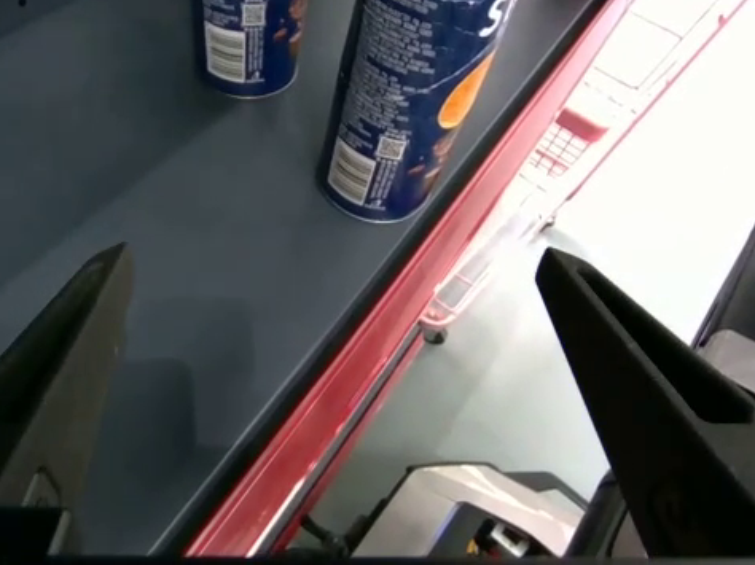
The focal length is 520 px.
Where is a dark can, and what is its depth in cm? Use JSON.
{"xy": [422, 40], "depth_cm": 20.8}
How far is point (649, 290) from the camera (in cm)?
144.9
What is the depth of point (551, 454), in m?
1.22
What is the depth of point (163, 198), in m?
0.28
